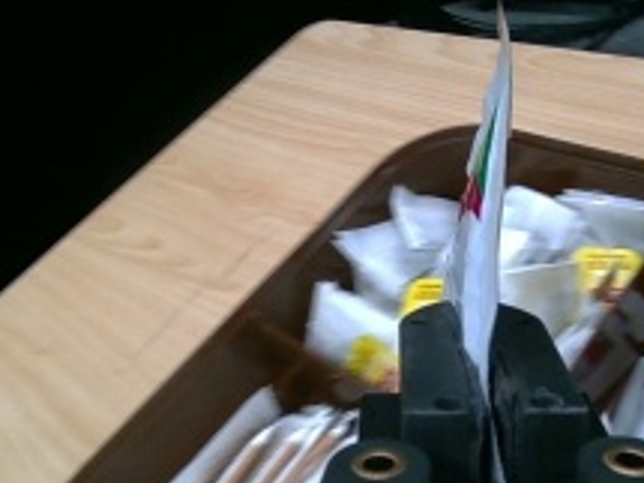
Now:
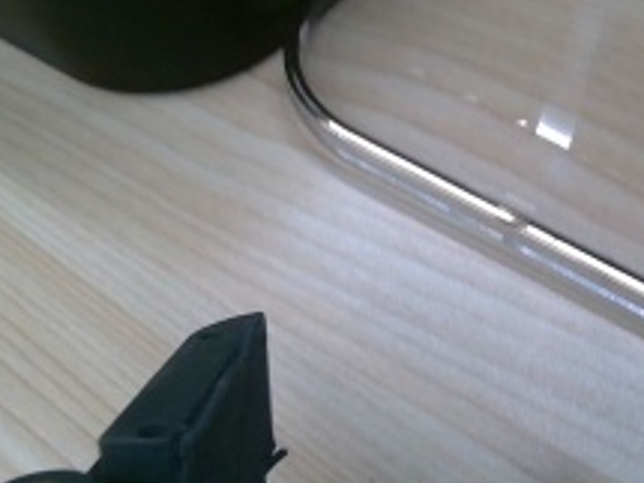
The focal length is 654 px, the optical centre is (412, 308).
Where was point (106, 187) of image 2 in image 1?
out of view
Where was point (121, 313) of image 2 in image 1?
out of view
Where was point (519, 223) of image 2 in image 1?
out of view
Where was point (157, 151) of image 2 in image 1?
out of view
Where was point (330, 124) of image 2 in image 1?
out of view
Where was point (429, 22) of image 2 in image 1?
out of view
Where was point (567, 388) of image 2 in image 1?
out of view
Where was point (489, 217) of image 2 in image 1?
out of view
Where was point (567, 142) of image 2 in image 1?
out of view
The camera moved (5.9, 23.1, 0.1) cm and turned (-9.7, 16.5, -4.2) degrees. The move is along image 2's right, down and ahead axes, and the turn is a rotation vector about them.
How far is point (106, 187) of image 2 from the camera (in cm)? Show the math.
In image 1: out of view, so can't triangulate
Depth by eye ≈ 15.7 cm
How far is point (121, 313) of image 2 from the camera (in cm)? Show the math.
In image 1: out of view, so can't triangulate
Depth by eye ≈ 14.1 cm
